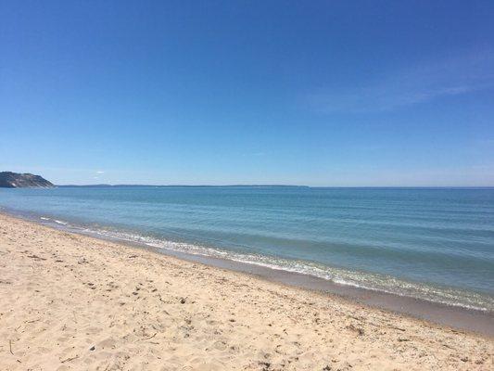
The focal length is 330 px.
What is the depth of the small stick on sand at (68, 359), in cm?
489.6
